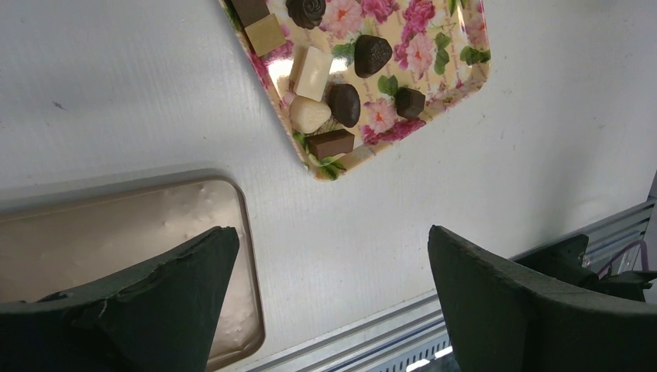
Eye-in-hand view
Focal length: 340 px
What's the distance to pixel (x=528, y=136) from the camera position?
41.1 centimetres.
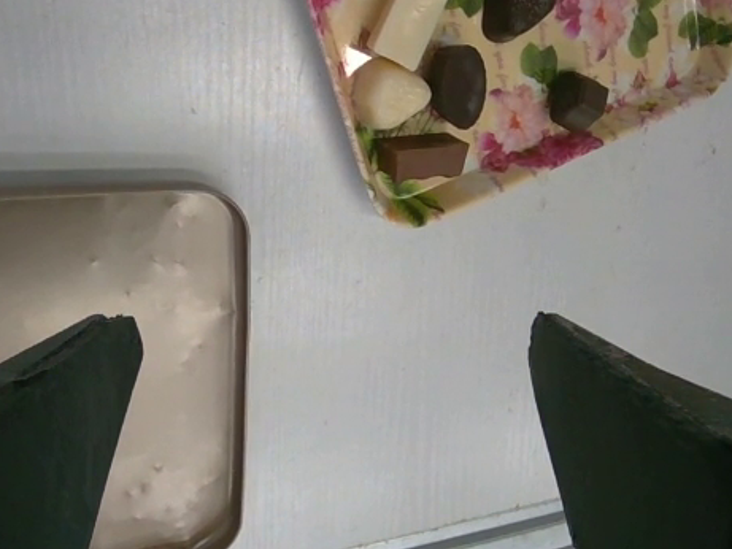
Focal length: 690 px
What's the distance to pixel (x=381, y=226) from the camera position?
32.5 centimetres.
